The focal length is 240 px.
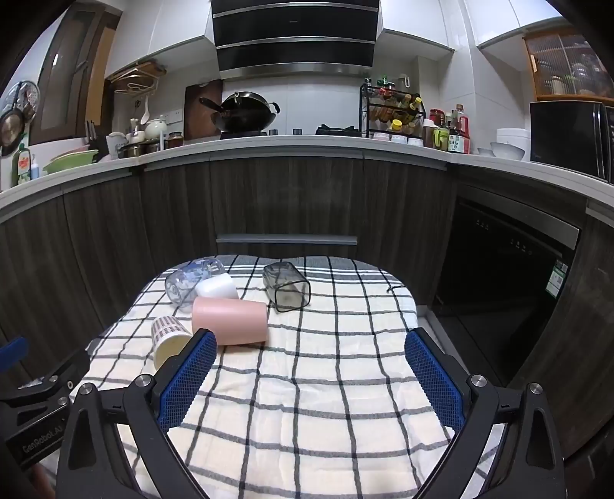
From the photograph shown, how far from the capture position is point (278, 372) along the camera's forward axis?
0.941 ft

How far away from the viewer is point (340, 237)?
936mm

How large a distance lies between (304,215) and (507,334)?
827 mm

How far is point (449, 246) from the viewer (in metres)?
0.881

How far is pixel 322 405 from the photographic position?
0.241 metres

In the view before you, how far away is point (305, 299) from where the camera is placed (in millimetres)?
444

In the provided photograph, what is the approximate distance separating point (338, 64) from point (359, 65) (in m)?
0.119

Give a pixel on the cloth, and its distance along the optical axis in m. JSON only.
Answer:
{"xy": [307, 403], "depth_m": 0.244}

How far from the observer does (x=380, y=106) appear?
40.05 inches

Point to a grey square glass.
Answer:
[288,288]

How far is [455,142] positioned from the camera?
2.539ft

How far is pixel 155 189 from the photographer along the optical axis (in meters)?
0.845

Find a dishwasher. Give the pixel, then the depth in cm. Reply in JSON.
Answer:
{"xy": [506, 284], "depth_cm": 51.5}

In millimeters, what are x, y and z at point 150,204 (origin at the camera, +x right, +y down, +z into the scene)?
(-728, -271, 872)

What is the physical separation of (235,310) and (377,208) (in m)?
0.732

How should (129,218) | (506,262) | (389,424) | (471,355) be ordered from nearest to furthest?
1. (389,424)
2. (506,262)
3. (471,355)
4. (129,218)

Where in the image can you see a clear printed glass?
(190, 282)

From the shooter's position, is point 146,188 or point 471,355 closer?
point 471,355

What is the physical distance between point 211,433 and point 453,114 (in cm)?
131.4

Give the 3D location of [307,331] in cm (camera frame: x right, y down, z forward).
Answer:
(-0.4, 10.8, 36.5)

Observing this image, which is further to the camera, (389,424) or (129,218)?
(129,218)

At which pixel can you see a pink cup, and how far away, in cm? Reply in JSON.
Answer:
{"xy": [230, 320], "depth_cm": 30.2}

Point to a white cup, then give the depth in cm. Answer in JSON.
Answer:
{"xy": [217, 288], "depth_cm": 36.7}
